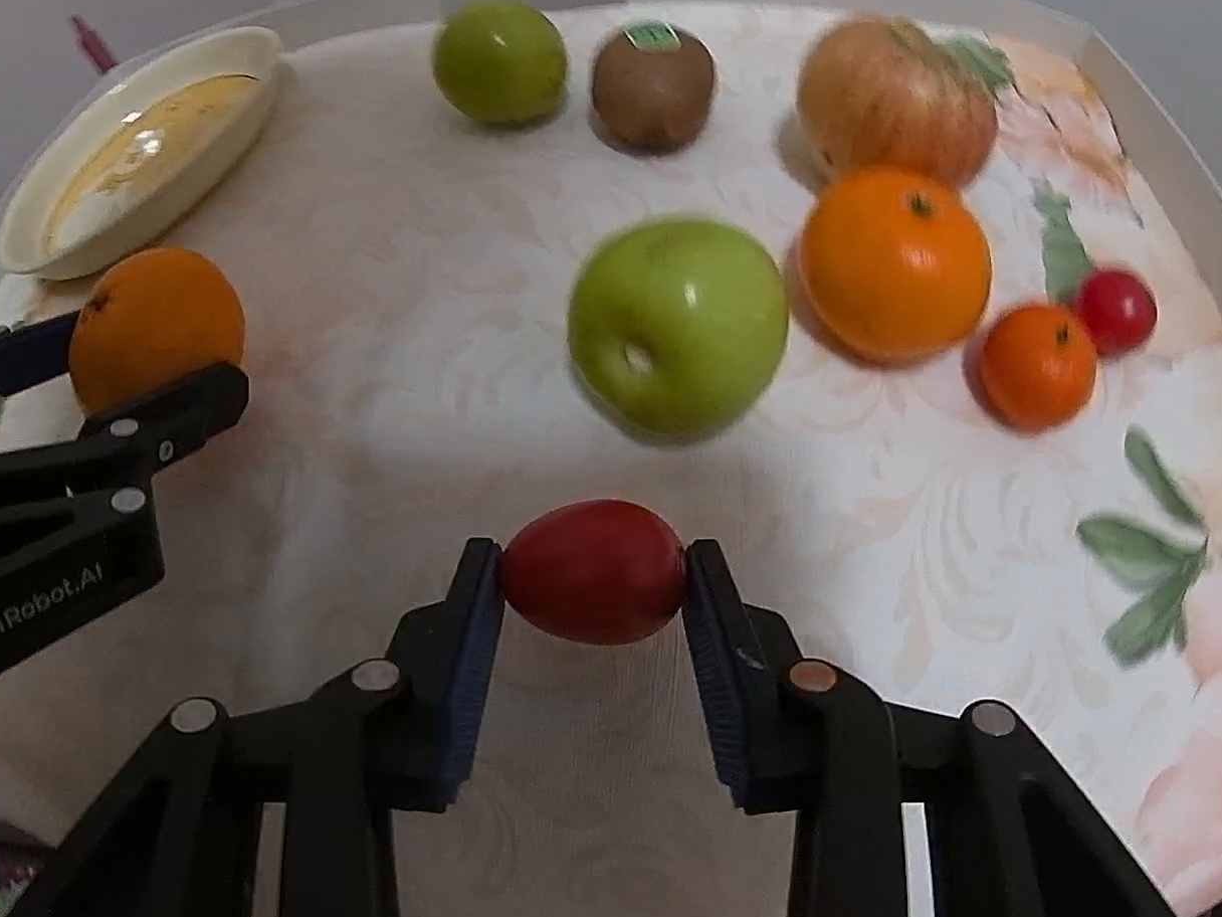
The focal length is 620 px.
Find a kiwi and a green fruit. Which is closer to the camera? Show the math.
Kiwi: at (649, 73), depth ≈ 19.5 cm
Green fruit: at (677, 305), depth ≈ 12.6 cm
Depths: 12.6 < 19.5
Closer to the camera: green fruit
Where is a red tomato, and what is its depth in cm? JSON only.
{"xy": [594, 572], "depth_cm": 10.0}
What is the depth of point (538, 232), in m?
0.20
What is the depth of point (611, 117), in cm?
20.7
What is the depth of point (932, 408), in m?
0.15
